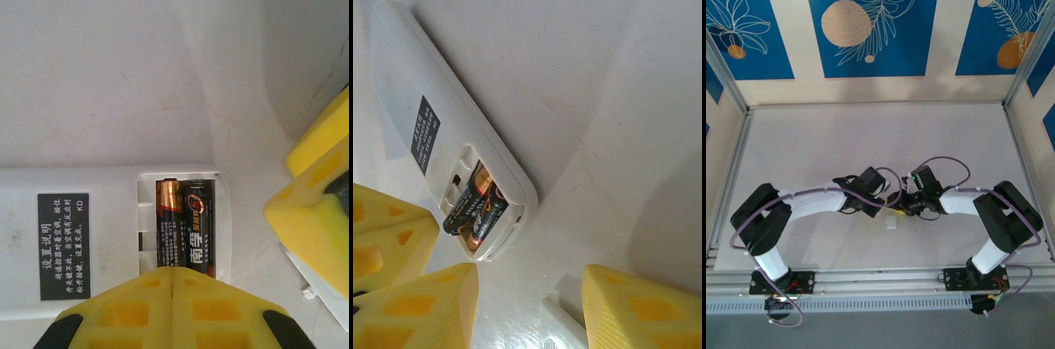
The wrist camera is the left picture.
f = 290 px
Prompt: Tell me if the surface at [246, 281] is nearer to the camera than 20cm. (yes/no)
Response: yes

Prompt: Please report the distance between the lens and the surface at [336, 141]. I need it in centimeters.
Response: 10.5cm

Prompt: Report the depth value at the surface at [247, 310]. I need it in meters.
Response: 0.064m

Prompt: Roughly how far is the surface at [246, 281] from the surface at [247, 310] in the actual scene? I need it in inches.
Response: 2.5in

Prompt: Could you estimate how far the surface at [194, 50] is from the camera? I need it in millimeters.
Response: 119mm

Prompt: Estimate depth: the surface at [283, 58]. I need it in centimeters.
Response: 12.2cm

